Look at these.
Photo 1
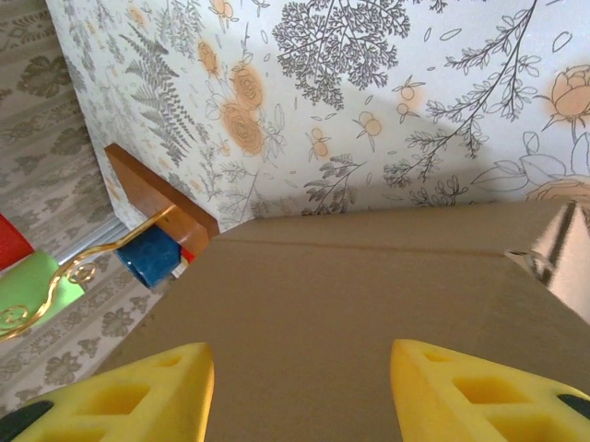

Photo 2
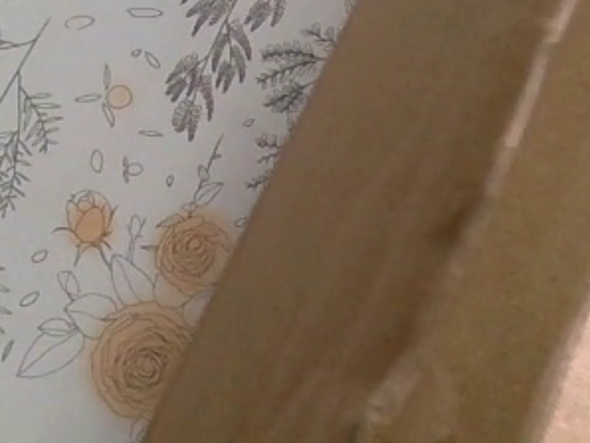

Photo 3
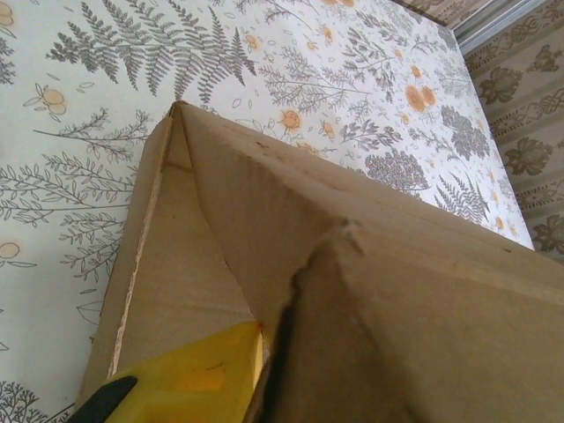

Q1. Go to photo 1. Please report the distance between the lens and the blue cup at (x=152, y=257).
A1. It's about 550 millimeters away.

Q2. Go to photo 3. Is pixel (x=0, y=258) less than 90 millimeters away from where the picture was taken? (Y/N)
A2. N

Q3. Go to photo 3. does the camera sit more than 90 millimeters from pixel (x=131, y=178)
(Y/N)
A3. Y

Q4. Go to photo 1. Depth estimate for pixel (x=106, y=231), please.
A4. Roughly 868 millimeters from the viewpoint.

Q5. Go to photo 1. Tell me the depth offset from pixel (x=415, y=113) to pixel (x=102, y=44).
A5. About 169 millimeters.

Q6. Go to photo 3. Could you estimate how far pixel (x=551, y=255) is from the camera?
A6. Roughly 575 millimeters from the viewpoint.

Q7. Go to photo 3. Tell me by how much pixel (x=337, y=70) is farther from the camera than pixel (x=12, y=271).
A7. by 209 millimeters

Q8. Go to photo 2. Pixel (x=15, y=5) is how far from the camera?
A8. About 295 millimeters from the camera.

